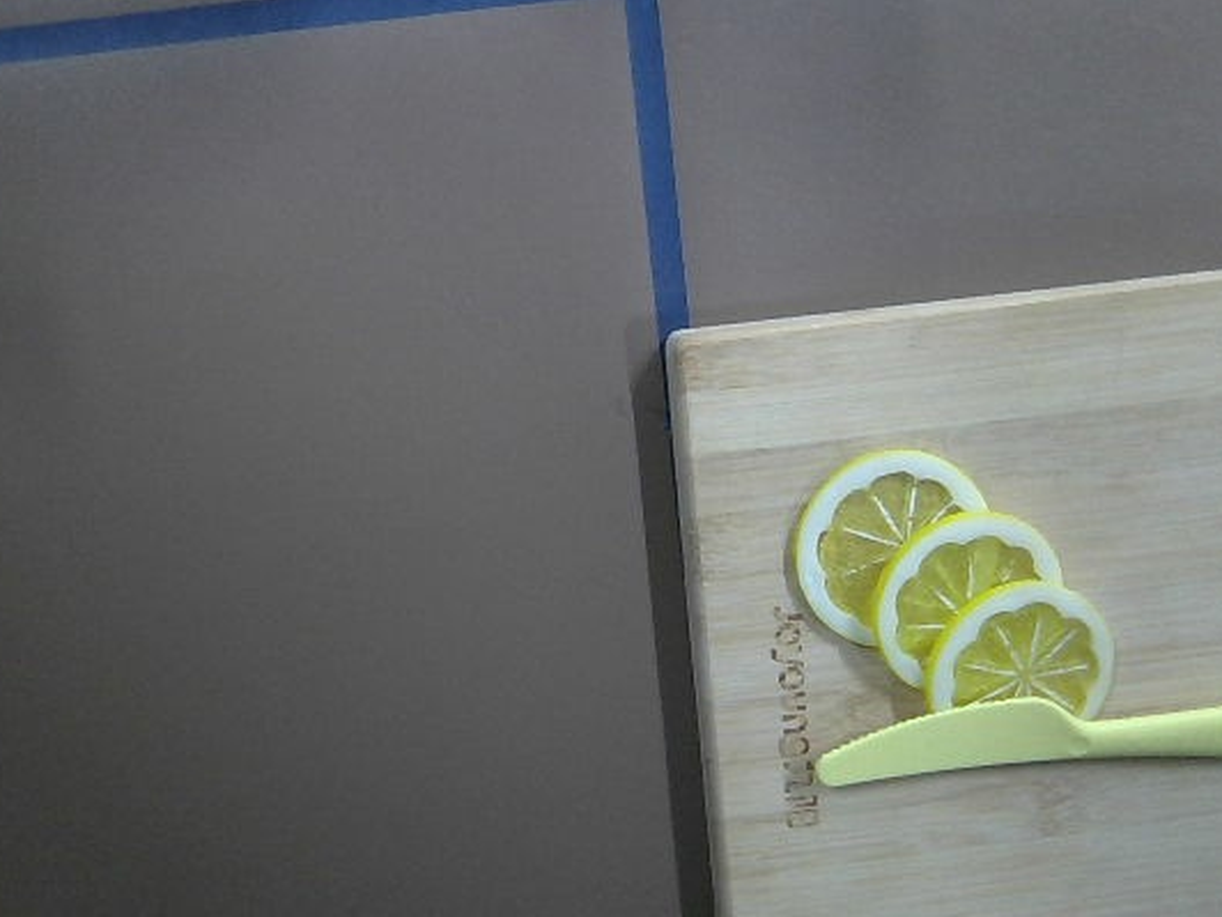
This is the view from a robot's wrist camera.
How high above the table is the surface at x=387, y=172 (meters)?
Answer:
0.000
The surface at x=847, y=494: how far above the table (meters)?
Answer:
0.017
